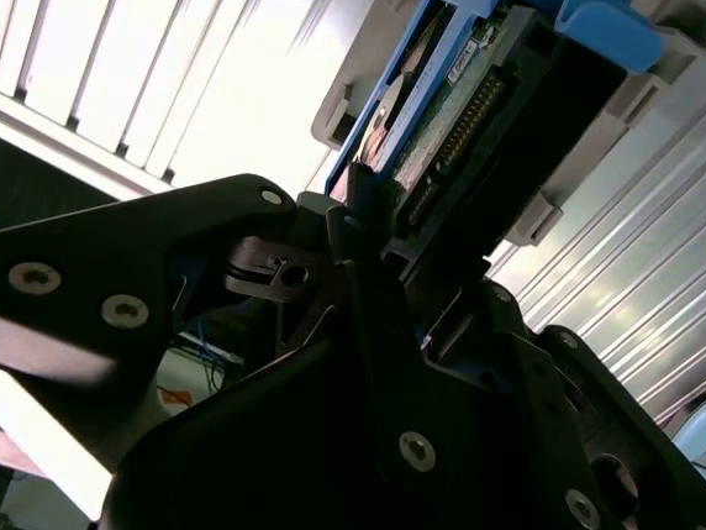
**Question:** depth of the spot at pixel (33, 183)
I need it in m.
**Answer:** 1.276

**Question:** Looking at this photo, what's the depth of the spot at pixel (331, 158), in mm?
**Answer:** 385

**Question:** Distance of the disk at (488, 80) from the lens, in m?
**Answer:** 0.108

